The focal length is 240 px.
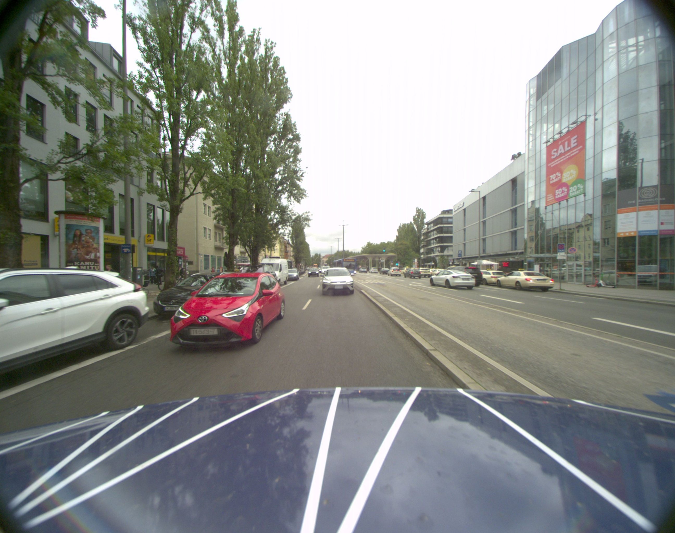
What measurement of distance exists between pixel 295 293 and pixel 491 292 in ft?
41.7

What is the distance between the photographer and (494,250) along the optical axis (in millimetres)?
49128

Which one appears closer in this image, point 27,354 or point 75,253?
point 27,354

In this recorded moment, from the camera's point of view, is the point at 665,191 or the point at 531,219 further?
the point at 531,219

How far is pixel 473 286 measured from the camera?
15.8 m

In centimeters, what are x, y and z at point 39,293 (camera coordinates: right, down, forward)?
(-461, 37, 365)

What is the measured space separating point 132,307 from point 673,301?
22.0m

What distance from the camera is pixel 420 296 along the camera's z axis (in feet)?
38.2

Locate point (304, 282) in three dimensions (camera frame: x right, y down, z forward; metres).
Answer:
(-3.69, 1.47, 25.70)

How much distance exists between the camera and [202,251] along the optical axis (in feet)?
124

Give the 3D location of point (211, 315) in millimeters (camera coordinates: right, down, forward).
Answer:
(-2402, 875, 4470)

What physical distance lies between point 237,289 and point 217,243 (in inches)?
1689

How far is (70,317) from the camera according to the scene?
12.8 feet

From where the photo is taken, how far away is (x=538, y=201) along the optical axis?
28659mm

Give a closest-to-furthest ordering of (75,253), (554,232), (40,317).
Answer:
(40,317)
(75,253)
(554,232)

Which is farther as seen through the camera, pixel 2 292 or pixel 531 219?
pixel 531 219

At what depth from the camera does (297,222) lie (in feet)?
94.2

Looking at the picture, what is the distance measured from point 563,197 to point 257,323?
3290cm

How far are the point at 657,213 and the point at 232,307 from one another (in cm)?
2968

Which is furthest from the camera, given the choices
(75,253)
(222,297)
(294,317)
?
(75,253)

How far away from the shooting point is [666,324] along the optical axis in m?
6.93

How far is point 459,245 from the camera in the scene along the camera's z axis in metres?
68.7

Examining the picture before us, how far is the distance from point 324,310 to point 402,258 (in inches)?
2475
